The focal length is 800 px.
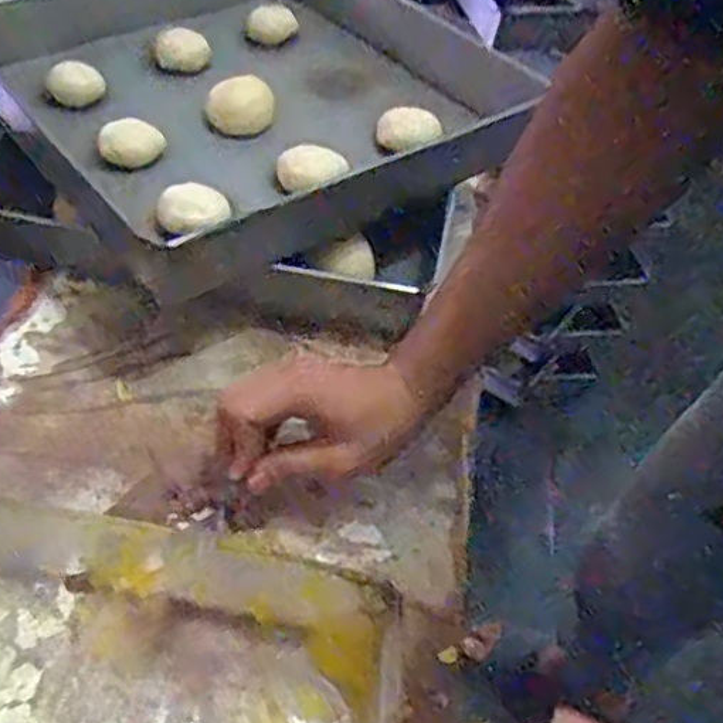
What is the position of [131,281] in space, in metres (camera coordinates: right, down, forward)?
(-0.199, -0.069, 0.674)

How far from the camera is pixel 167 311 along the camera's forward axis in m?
0.651

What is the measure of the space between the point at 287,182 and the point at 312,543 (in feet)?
1.020

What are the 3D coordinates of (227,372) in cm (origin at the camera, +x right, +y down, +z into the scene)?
(-10.8, 0.9, 63.2)

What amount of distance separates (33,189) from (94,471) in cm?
28.3

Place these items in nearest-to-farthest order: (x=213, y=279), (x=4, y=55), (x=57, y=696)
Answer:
1. (x=57, y=696)
2. (x=213, y=279)
3. (x=4, y=55)

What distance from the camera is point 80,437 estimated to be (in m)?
0.571

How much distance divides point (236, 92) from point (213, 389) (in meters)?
0.298

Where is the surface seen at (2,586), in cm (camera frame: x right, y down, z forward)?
(-22.7, 14.2, 47.8)

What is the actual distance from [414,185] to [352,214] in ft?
0.195

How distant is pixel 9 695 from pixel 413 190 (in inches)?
19.00

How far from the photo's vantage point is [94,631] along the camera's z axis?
467 millimetres

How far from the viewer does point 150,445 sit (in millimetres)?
574

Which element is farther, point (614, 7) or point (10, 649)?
point (614, 7)

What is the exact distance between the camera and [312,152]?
701 millimetres

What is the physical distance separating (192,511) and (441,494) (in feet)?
0.571

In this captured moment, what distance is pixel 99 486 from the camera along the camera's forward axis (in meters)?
0.540

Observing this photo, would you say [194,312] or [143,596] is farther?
[194,312]

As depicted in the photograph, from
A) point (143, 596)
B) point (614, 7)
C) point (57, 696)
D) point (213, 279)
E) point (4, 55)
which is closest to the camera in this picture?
point (57, 696)

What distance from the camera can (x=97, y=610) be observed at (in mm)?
478

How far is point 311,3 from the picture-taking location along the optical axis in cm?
104.7

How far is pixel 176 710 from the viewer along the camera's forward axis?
0.442 meters

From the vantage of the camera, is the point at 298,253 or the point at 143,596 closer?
the point at 143,596
